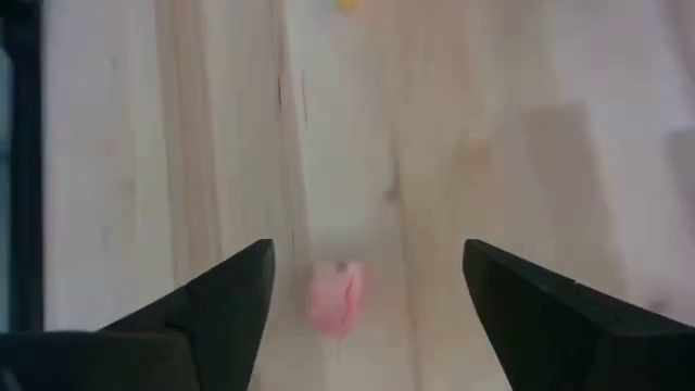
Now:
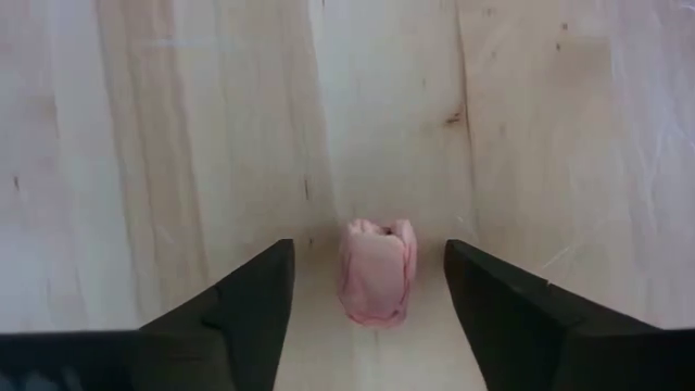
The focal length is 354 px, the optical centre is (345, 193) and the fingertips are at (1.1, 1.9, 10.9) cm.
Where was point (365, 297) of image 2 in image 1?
[322, 311]
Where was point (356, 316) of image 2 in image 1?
[316, 325]
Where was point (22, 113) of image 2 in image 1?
[111, 188]
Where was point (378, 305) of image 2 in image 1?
[331, 318]
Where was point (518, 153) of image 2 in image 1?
[434, 218]
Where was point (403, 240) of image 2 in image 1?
[346, 274]
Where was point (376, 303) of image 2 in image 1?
[330, 316]
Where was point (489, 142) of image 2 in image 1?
[415, 210]
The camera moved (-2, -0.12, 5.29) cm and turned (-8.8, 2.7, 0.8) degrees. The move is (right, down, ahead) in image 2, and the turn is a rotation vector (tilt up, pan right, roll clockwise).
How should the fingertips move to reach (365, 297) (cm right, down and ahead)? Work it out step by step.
Same point in image 1: (322, 311)
Lens distortion: small
Without the rotation = (322, 311) rotated by (8.8, -2.7, -0.8) degrees = (308, 254)
Parallax in x = 308 − 365 = -57 px
Pixels from centre = 308 − 345 = -37 px
Depth = (focal length × move right − pixels from centre × move ahead) ÷ parallax = (354 × (-2) − (-37) × 5.29) ÷ (-57) = (-708 − (-195.73)) ÷ (-57) = -512.27 ÷ (-57) = 9.0 cm
Right of the camera = (x − centre x) × depth ÷ focal length = (365 − 345) × 9.0 ÷ 354 = 0.5 cm
Down from the camera = (y − centre y) × depth ÷ focal length = (297 − 193) × 9.0 ÷ 354 = 2.6 cm
Offset = (right, down, depth) − fingertips = (0.5, 2.6, 9.0) − (1.1, 1.9, 10.9) = (-0.6, 0.7, -1.9) cm
If I closed now, would that point be between the fingertips? yes
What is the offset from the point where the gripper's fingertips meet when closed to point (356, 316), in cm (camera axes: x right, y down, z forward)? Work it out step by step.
Same point in image 1: (316, 325)
Lens distortion: small
Without the rotation = (316, 325) rotated by (8.8, -2.7, -0.8) degrees = (302, 267)
Parallax in x = 302 − 356 = -54 px
Pixels from centre = 302 − 345 = -43 px
Depth = (focal length × move right − pixels from centre × move ahead) ÷ parallax = (354 × (-2) − (-43) × 5.29) ÷ (-54) = (-708 − (-227.47)) ÷ (-54) = -480.53 ÷ (-54) = 8.9 cm
Right of the camera = (x − centre x) × depth ÷ focal length = (356 − 345) × 8.9 ÷ 354 = 0.3 cm
Down from the camera = (y − centre y) × depth ÷ focal length = (316 − 193) × 8.9 ÷ 354 = 3.1 cm
Offset = (right, down, depth) − fingertips = (0.3, 3.1, 8.9) − (1.1, 1.9, 10.9) = (-0.8, 1.2, -2.0) cm
If I closed now, would that point be between the fingertips? yes
